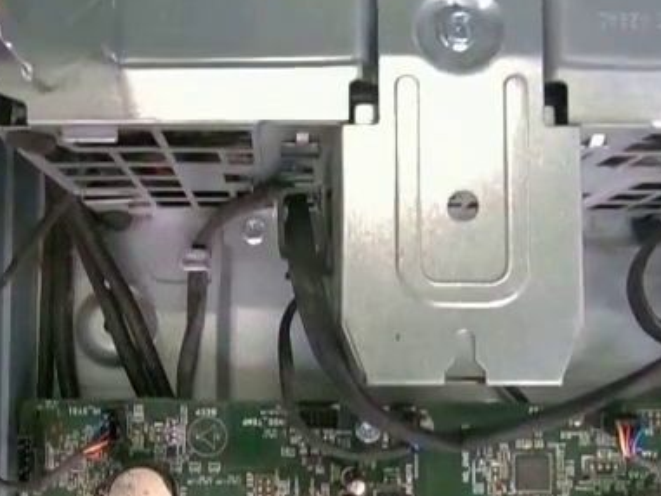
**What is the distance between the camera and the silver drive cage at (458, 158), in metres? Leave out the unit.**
0.143

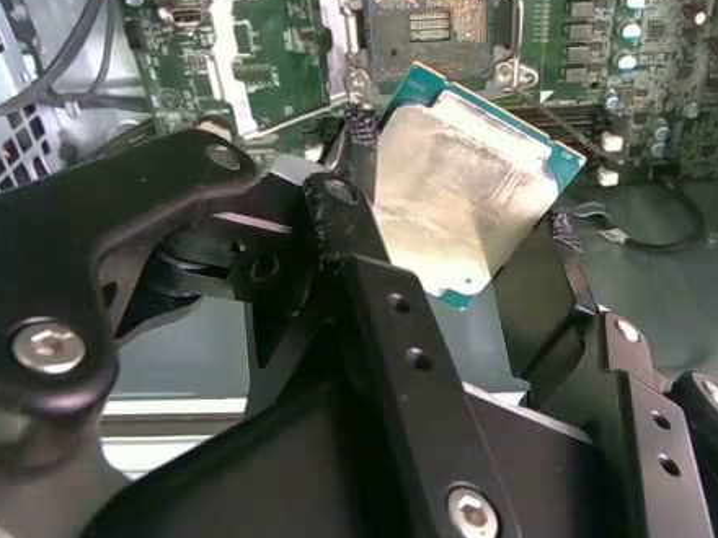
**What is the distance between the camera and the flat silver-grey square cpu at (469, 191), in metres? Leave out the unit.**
0.143

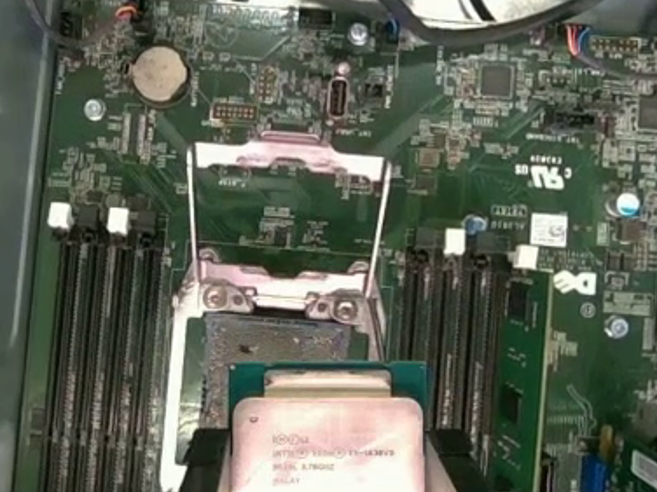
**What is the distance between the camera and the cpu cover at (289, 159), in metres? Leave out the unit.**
0.249

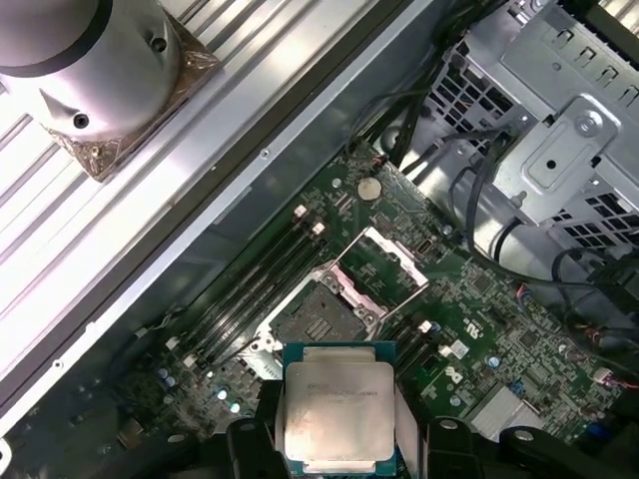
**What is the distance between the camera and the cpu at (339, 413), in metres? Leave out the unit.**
0.152

